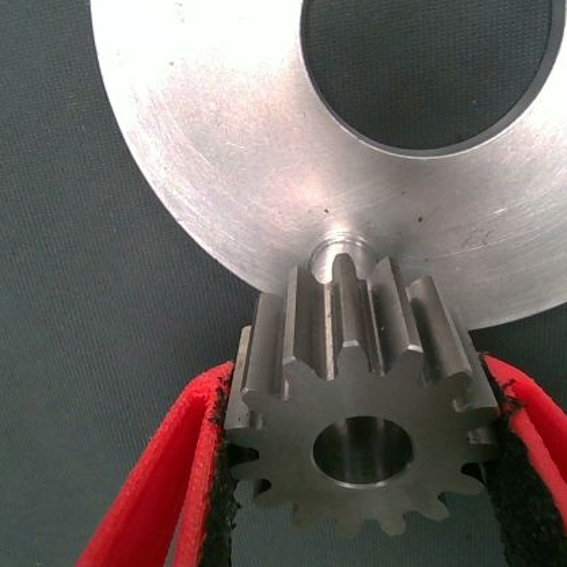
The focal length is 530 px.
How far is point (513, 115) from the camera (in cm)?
11.0
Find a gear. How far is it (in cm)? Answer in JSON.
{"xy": [362, 403], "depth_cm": 7.5}
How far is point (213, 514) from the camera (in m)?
0.07
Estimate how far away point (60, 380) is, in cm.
14.7
